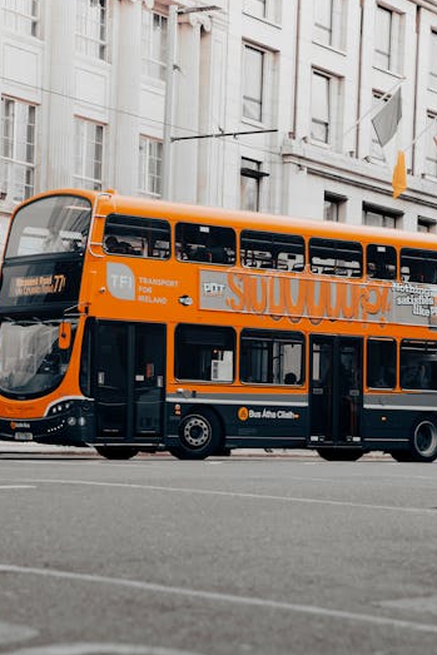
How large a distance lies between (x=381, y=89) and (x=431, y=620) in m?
45.3

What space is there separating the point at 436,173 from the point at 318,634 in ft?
161

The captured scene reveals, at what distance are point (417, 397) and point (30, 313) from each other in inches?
307

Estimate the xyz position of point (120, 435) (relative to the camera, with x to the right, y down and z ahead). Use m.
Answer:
(-1.56, 1.72, 24.32)

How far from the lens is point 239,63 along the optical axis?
43.7 m

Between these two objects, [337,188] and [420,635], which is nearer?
[420,635]

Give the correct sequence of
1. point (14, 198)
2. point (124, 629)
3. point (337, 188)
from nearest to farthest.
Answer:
point (124, 629) < point (14, 198) < point (337, 188)

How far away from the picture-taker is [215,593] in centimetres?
677

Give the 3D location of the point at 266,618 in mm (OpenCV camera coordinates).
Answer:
(189, 1156, 6045)

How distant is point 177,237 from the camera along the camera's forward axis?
976 inches

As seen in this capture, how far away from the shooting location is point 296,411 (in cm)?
2627

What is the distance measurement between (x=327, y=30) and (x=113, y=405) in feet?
88.4

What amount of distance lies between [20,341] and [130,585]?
17999 millimetres

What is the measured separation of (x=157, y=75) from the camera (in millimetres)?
40661

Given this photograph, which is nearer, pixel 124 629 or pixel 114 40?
pixel 124 629

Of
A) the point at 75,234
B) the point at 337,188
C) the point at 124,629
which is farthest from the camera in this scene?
the point at 337,188

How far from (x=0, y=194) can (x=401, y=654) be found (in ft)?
99.6

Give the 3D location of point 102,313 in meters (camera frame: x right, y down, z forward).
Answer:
(-1.82, -0.22, 23.80)

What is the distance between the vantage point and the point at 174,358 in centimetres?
2472

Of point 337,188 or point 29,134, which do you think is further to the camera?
point 337,188

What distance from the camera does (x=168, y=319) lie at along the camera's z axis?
24.5 m

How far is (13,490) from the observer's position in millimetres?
12863

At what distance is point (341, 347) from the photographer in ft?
88.3
